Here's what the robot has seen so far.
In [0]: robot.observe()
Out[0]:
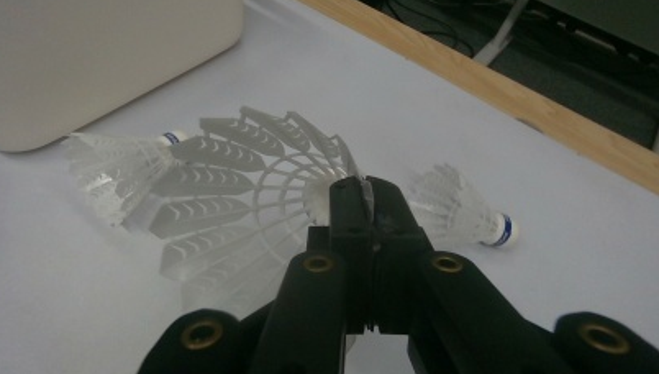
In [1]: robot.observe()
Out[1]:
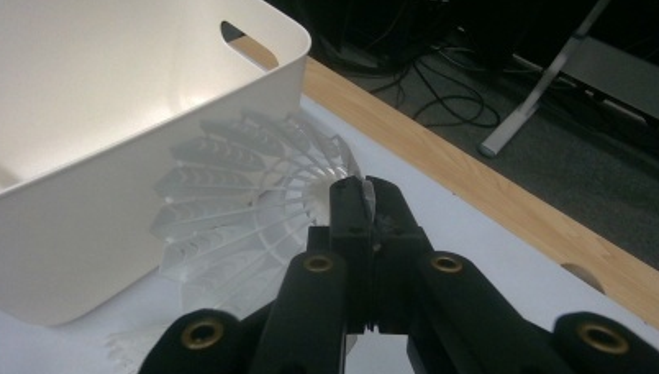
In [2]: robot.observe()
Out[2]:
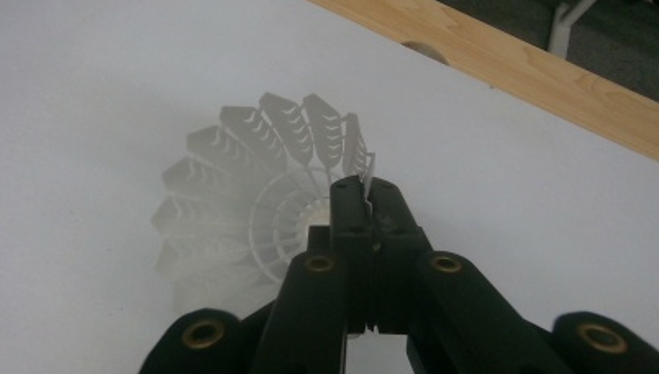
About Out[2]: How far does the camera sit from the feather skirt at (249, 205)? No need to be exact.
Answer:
roughly 0.16 meters
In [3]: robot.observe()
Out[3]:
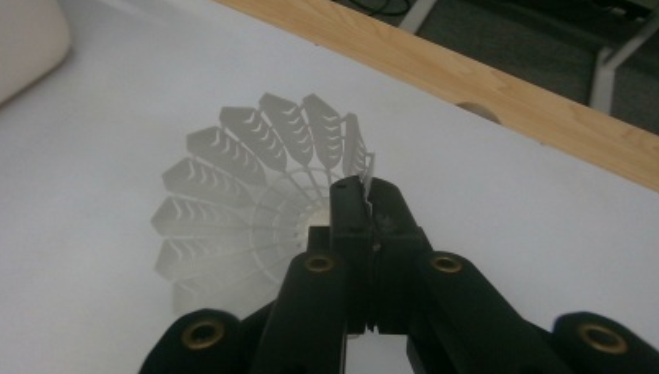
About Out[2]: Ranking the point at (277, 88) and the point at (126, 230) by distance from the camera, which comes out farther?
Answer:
the point at (277, 88)
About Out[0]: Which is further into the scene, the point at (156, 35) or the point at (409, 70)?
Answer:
the point at (409, 70)
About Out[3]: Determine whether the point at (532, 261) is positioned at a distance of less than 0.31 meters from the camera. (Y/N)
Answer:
Y
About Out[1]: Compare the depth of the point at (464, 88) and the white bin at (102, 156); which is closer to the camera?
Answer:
the white bin at (102, 156)
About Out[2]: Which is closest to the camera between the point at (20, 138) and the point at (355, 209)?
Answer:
the point at (355, 209)
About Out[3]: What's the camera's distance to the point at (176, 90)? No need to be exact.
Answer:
roughly 0.26 meters
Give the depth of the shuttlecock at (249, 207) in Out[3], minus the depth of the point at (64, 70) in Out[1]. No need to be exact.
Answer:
-0.14 meters
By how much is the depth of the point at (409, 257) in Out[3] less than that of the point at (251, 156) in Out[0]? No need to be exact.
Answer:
0.09 meters
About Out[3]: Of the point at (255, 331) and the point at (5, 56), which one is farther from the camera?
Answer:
the point at (5, 56)
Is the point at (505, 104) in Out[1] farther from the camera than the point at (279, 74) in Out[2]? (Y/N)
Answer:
Y
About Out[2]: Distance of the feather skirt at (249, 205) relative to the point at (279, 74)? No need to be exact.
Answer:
roughly 0.10 meters
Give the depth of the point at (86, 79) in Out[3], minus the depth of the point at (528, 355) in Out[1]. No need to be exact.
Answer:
0.20 meters
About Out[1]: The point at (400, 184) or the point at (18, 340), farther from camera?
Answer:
the point at (400, 184)
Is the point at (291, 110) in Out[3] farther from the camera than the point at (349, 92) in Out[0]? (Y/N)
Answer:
N
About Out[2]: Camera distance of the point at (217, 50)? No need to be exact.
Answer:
roughly 0.21 meters
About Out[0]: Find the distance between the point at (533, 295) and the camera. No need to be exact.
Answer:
roughly 0.26 meters
